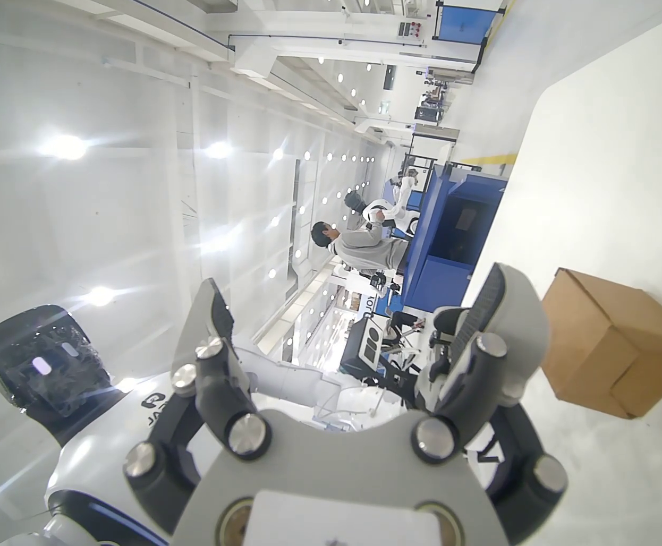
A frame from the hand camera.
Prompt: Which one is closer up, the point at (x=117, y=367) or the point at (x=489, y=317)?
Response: It looks like the point at (x=489, y=317) is nearer.

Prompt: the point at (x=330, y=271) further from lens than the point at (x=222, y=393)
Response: Yep

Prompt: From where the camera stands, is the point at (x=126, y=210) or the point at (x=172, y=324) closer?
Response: That would be the point at (x=126, y=210).

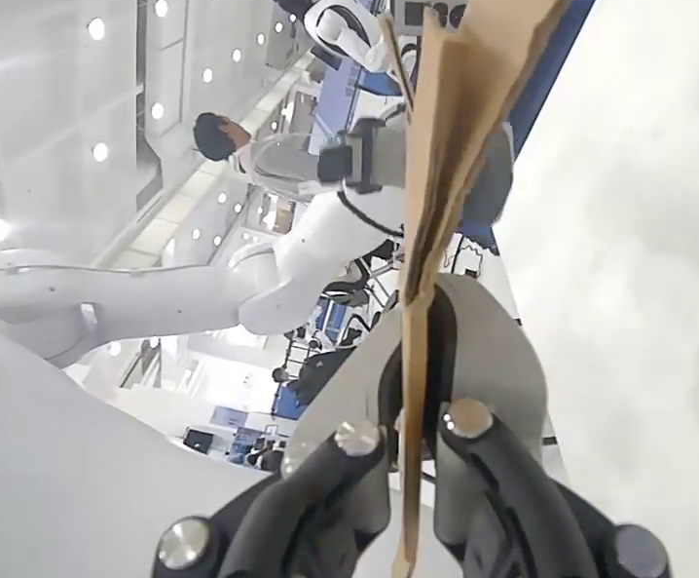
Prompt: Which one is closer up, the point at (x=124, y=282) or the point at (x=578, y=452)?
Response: It looks like the point at (x=578, y=452) is nearer.

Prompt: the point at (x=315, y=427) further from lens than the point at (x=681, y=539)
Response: Nope

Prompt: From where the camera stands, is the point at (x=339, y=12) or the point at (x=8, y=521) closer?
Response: That would be the point at (x=8, y=521).

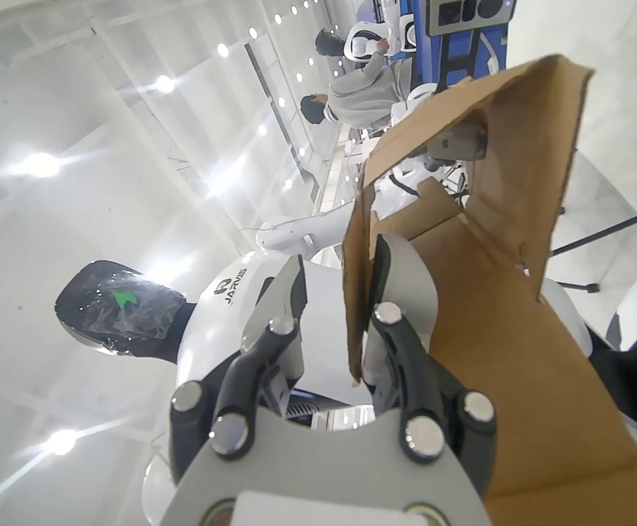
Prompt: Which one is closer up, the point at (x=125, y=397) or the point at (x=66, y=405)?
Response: It looks like the point at (x=66, y=405) is nearer.

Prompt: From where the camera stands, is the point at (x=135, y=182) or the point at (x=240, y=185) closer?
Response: That would be the point at (x=135, y=182).

